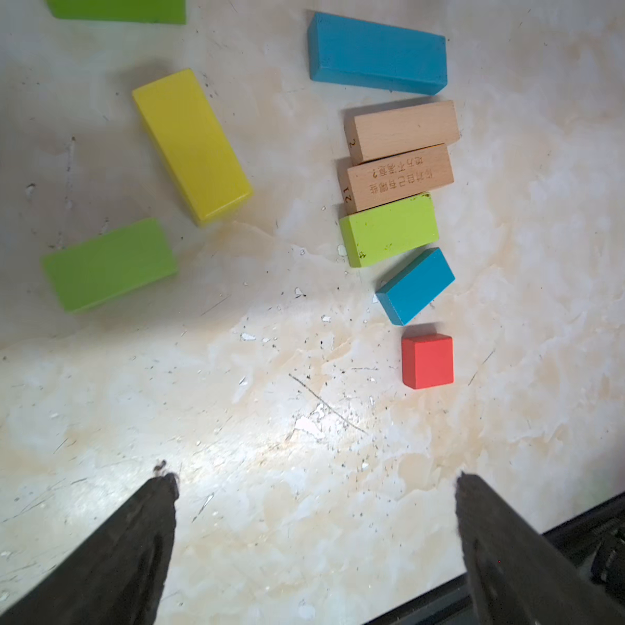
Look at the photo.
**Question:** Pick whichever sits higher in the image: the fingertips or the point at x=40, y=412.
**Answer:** In the image, the point at x=40, y=412 appears higher than the fingertips.

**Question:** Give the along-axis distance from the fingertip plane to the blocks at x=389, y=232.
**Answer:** Still 147 mm.

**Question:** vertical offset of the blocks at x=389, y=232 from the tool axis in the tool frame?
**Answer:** It's 26 mm up in the gripper's frame.

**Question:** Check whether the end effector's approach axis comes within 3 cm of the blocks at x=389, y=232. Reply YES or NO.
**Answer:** NO

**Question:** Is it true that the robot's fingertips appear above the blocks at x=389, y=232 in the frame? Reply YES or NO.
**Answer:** NO.

